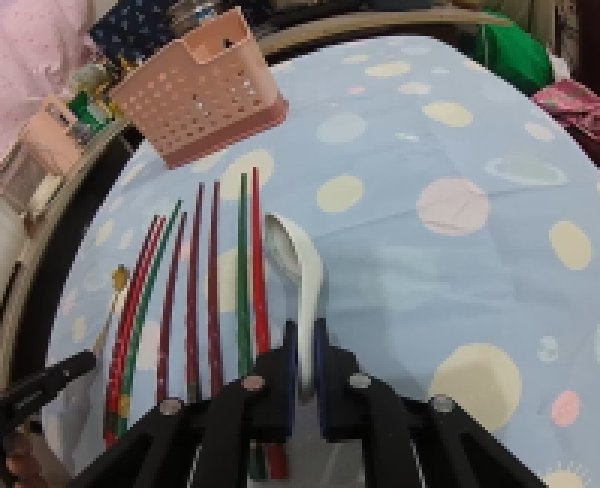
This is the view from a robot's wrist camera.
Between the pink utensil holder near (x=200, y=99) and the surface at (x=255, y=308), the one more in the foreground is the surface at (x=255, y=308).
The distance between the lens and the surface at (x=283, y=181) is 218 millimeters.
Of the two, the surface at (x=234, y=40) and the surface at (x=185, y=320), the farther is the surface at (x=234, y=40).
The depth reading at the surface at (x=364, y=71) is 304 millimeters.
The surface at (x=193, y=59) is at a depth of 210 millimeters.
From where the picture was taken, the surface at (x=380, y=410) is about 58 millimeters away.
